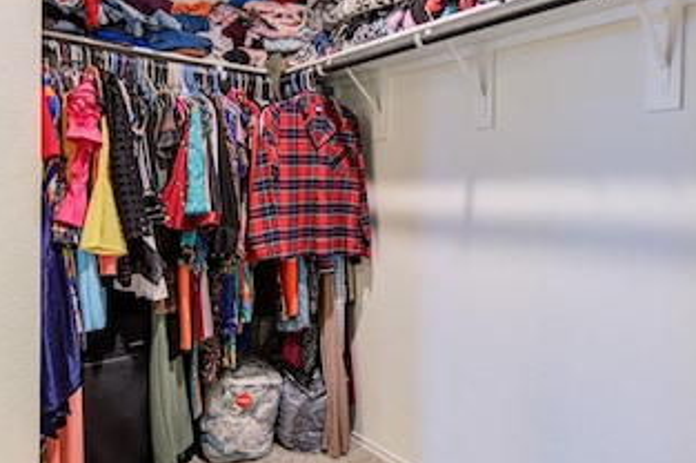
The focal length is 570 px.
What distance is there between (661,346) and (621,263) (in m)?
0.25

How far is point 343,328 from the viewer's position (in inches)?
106

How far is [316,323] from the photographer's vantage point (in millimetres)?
2720

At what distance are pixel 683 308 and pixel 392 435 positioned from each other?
4.72 feet

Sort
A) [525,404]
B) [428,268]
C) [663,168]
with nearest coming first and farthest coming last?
[663,168] < [525,404] < [428,268]

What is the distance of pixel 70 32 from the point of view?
2183mm

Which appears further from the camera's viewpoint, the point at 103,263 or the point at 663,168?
the point at 103,263

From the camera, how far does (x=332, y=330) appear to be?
104 inches

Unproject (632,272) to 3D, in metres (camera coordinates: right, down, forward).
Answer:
(0.83, 0.12, 1.62)

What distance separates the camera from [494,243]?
2.02 metres

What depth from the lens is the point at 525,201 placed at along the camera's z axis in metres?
1.90

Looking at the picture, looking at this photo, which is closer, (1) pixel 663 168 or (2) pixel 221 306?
(1) pixel 663 168

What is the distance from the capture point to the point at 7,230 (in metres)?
1.54

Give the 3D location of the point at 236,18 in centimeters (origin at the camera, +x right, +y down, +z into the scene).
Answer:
(-52, -101, 270)

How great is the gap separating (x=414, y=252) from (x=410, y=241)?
0.17 ft

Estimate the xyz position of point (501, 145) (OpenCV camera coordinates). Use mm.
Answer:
(550, -306, 1971)

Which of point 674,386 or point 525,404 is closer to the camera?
point 674,386

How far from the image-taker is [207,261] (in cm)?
244

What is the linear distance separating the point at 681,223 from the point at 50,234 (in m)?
1.94

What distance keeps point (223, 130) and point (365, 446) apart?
1558mm

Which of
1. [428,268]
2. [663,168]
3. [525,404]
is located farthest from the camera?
[428,268]

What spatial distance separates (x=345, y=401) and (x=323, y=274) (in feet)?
1.91

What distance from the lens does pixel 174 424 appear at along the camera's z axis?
2450 mm
